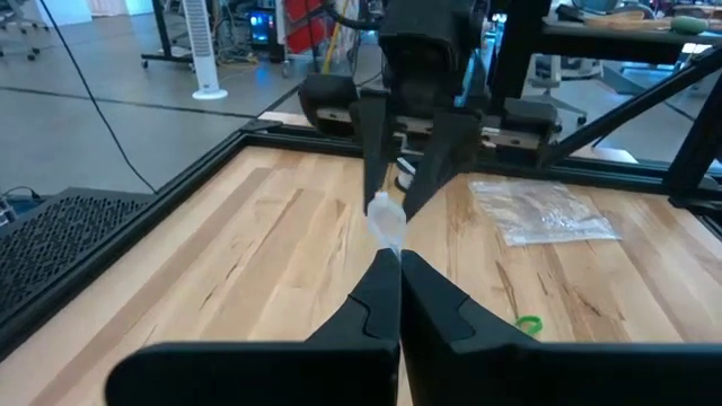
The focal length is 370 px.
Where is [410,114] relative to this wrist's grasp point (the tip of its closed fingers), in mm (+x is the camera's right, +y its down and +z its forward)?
(24, -87, 160)

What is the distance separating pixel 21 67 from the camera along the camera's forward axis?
3.652 m

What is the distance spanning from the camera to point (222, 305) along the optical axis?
0.354 metres

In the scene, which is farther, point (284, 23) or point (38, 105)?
point (284, 23)

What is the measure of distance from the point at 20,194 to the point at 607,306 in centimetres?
232.8

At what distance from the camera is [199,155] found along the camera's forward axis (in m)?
2.217

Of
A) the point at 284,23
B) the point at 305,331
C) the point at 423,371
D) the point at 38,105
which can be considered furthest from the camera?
the point at 284,23

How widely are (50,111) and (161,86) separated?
896 mm

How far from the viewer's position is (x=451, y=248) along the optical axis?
443mm

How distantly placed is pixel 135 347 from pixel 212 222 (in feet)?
0.608

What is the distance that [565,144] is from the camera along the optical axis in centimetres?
58.4

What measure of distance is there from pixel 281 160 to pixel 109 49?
5.110 metres

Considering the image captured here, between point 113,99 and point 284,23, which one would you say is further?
point 284,23

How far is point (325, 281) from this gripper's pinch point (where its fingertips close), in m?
0.289

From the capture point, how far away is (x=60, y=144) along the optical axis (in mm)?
2239

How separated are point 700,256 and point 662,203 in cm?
13.3

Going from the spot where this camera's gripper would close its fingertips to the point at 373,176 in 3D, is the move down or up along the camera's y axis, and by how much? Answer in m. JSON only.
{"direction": "up", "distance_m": 0.039}

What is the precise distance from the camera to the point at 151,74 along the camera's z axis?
3654 millimetres

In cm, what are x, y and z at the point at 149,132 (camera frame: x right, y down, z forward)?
(-144.9, -50.0, 245.4)

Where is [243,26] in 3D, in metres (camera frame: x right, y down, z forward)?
(-1.330, -1.983, 4.000)

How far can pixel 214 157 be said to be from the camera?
0.583 metres

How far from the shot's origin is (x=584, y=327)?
35.0 cm

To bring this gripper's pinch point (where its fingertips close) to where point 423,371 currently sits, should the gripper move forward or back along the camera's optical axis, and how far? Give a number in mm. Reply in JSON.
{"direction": "back", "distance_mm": 38}

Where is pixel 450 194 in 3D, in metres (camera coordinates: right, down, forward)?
(0.131, -0.018, 0.553)

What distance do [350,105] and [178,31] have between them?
174.24 inches

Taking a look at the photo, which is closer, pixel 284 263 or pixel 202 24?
pixel 284 263

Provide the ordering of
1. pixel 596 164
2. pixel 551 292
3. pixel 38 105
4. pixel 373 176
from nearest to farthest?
pixel 373 176 < pixel 551 292 < pixel 596 164 < pixel 38 105
